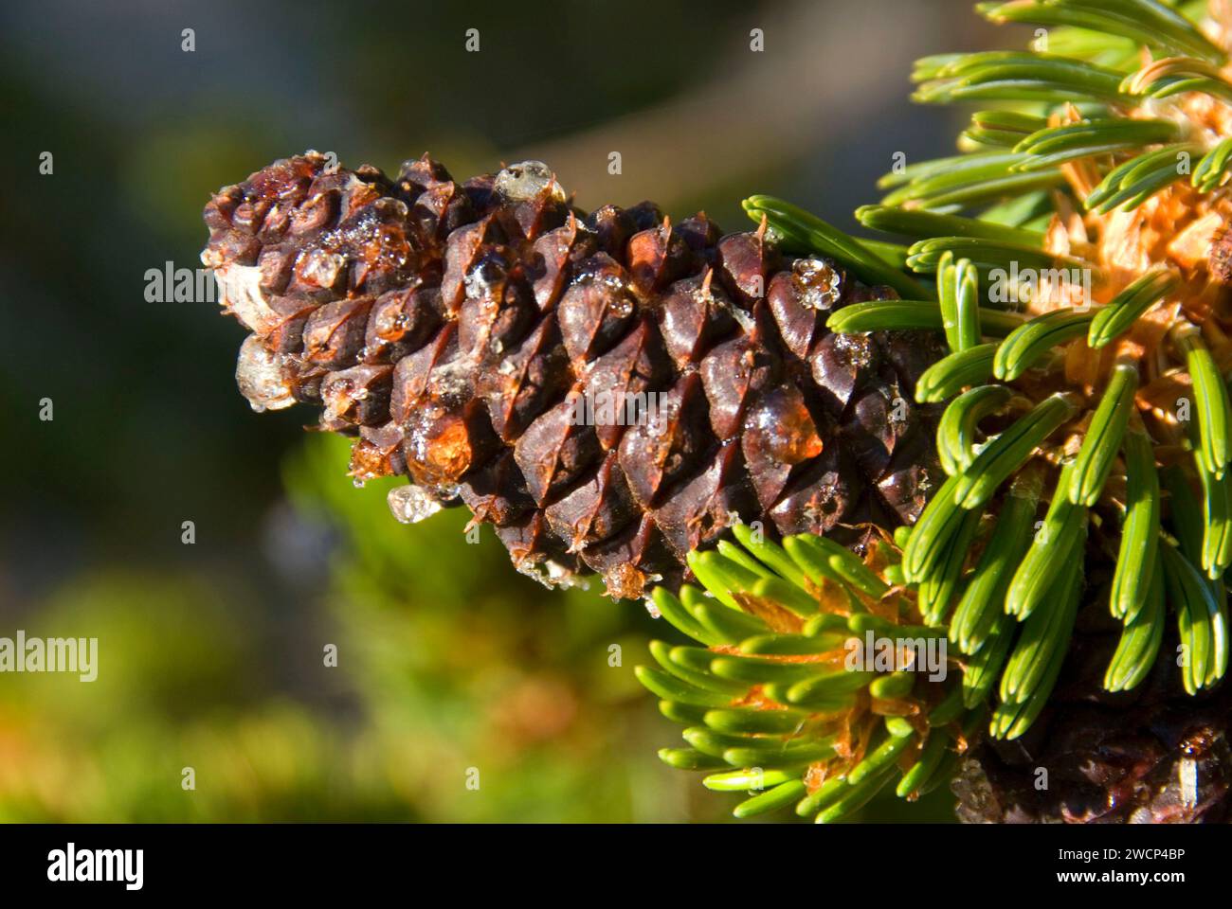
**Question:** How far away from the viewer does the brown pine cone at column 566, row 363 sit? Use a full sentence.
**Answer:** The estimated depth of the brown pine cone at column 566, row 363 from the camera is 166 mm.

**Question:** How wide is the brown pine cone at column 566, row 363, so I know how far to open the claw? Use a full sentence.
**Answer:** For the brown pine cone at column 566, row 363, the width is 37 mm.

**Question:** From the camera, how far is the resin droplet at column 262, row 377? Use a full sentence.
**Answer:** Looking through the camera, the resin droplet at column 262, row 377 is about 177 mm away.

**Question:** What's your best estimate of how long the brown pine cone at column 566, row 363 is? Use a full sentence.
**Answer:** The real-world length of the brown pine cone at column 566, row 363 comes to approximately 77 mm.

